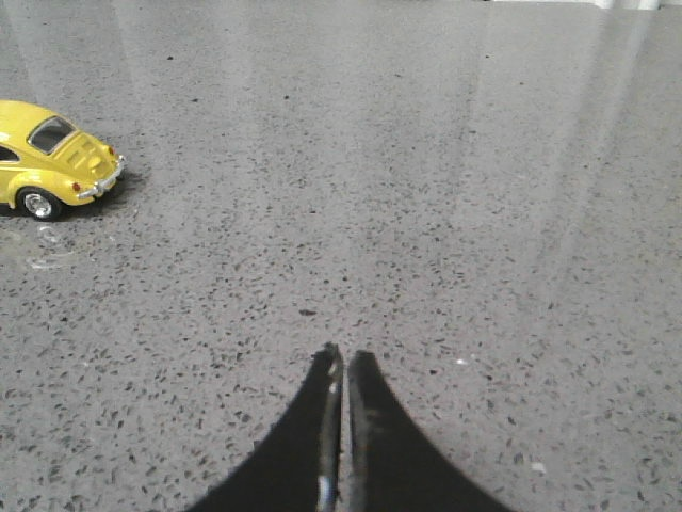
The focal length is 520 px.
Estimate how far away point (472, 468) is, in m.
0.144
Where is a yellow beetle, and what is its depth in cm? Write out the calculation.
Pixel: (55, 165)
Edges: (28, 212), (67, 121)
Size in pixels = sqrt((67 - 28)^2 + (212 - 121)^2) = 99 px
Physical size: about 4.5 cm
Distance = focal length * physical size / size in pixels = 520 * 4.5 / 99 = 23.6 cm
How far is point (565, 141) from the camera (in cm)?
30.7
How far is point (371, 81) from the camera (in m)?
0.383
